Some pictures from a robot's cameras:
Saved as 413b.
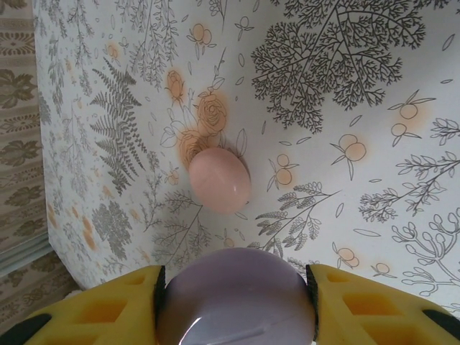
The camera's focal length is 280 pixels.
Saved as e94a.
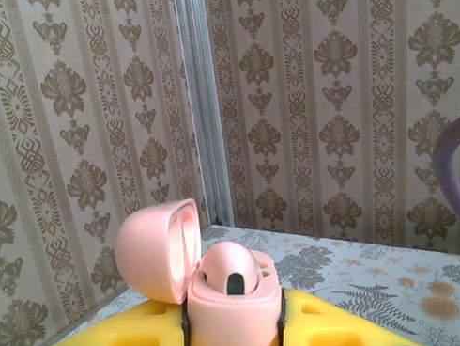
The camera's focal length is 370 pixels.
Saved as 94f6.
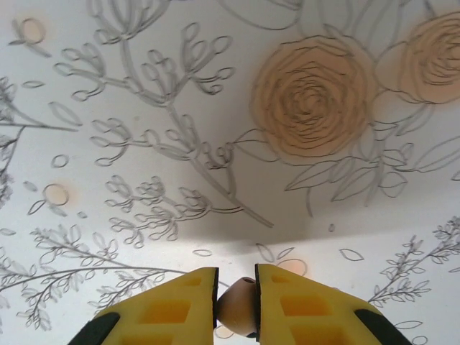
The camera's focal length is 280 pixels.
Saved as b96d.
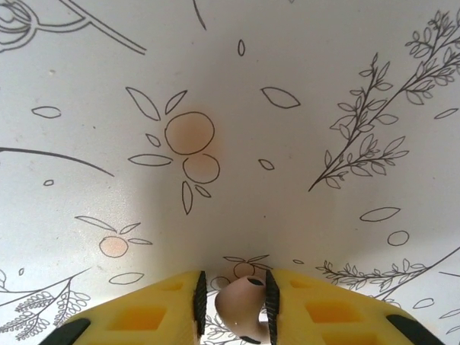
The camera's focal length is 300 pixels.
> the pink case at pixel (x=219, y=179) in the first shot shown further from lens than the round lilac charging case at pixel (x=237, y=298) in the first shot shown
Yes.
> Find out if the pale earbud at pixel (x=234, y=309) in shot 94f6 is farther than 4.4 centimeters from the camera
Yes.
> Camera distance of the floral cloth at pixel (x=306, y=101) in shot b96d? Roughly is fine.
7 centimeters.
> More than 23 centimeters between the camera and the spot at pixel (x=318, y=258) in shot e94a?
Yes.
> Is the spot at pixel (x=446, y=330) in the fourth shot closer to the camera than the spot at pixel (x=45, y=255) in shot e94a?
Yes.
